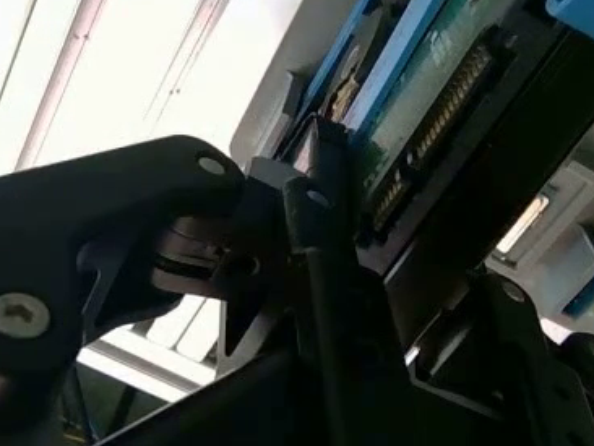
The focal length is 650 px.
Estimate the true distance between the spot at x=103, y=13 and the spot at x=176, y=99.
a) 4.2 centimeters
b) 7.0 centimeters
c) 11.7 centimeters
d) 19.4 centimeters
a)
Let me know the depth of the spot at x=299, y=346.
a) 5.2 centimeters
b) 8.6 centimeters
b)
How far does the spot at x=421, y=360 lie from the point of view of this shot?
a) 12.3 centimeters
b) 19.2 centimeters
a)
